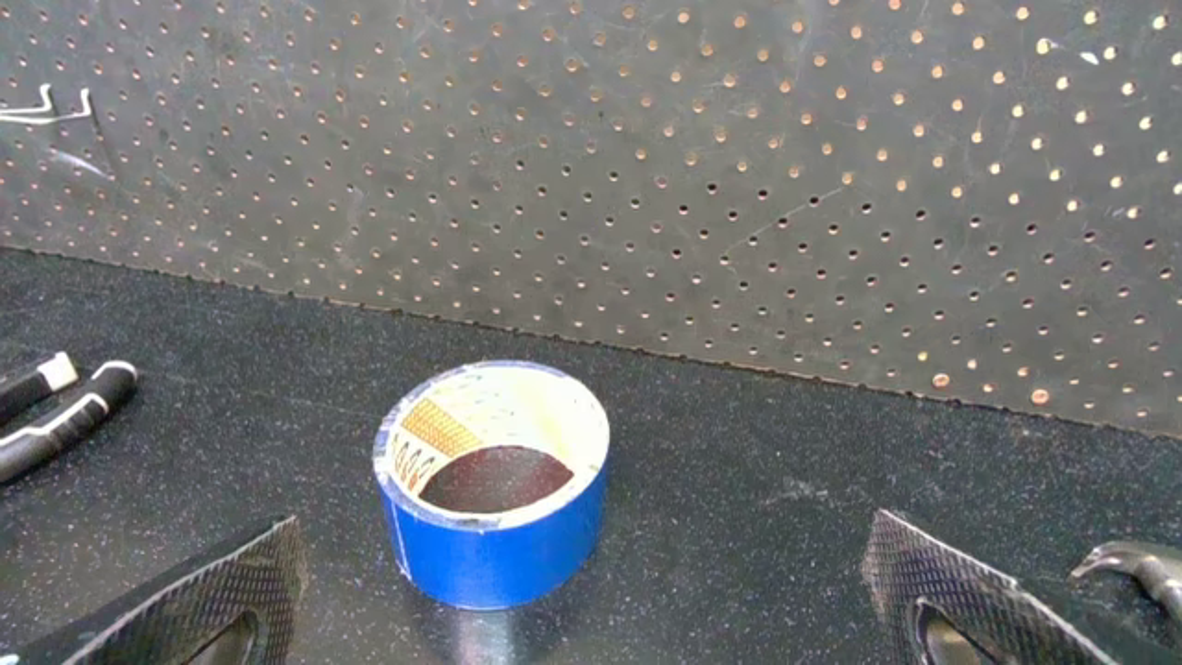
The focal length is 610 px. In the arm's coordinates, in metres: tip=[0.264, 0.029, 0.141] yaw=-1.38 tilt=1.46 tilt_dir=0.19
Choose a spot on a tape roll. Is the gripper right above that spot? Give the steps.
Tape roll: at (494, 431)
Spot straight below the gripper: below the picture
Offset right in the picture ≈ -0.041 m
Offset up in the picture ≈ 0.142 m
Picture right, in the arm's axes = (cos(yaw), sin(yaw)) = (cos(-1.38), sin(-1.38)) = (0.190, -0.982)
Picture up, in the arm's axes = (-sin(yaw), cos(yaw)) = (0.982, 0.190)
Move = offset right * picture right + offset up * picture up = -0.041 * (0.190, -0.982) + 0.142 * (0.982, 0.190) = (0.132, 0.067) m
Goal = tip + move = (0.264, 0.029) + (0.132, 0.067) = (0.396, 0.096) m
Length of the move = sqrt(0.132^2 + 0.067^2) = 0.148 m
Lined up (within 0.02 m)? 0.148 >= 0.02, so no
